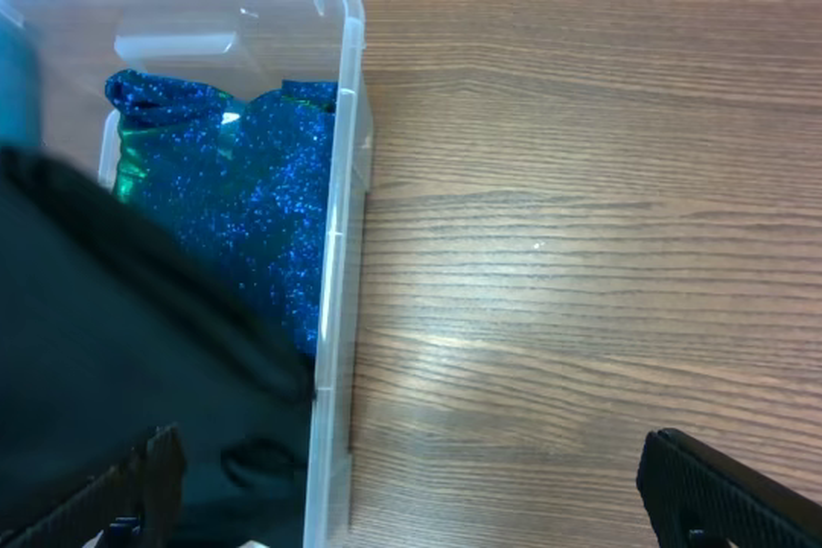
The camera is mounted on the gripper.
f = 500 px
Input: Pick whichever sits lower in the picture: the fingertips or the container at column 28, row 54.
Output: the fingertips
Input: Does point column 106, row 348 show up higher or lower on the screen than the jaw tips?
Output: higher
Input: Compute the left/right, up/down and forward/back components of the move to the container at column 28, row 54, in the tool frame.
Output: 28.2 cm to the left, 6.8 cm up, 31.7 cm forward
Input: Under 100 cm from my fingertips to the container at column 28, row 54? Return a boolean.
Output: true
